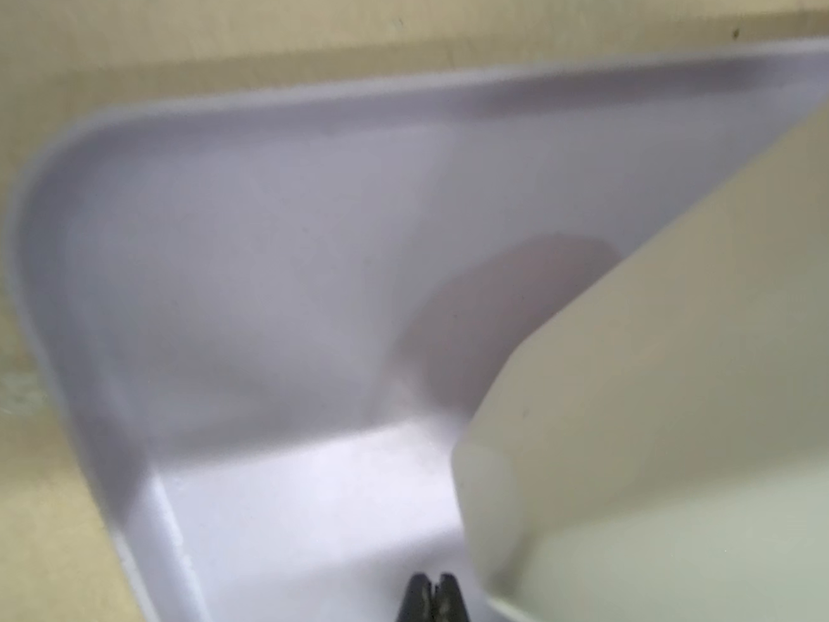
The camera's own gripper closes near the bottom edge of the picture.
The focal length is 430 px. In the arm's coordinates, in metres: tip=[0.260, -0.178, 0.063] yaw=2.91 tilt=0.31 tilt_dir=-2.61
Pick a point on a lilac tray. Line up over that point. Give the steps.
Lilac tray: pixel (287, 266)
Spot straight below the gripper: (410, 490)
Offset right in the picture: about -0.031 m
Offset up in the picture: about 0.067 m
Picture right, in the arm's axes = (cos(yaw), sin(yaw)) = (cos(2.91), sin(2.91)) = (-0.973, 0.230)
Picture up, in the arm's axes = (-sin(yaw), cos(yaw)) = (-0.230, -0.973)
Move = offset right * picture right + offset up * picture up = -0.031 * (-0.973, 0.230) + 0.067 * (-0.230, -0.973) = (0.015, -0.072) m
New position = tip + move = (0.260, -0.178) + (0.015, -0.072) = (0.275, -0.250) m
Distance to move = sqrt(0.015^2 + (-0.072)^2) = 0.074 m
Lined up before moving (within 0.02 m)? 0.074 >= 0.02, so no
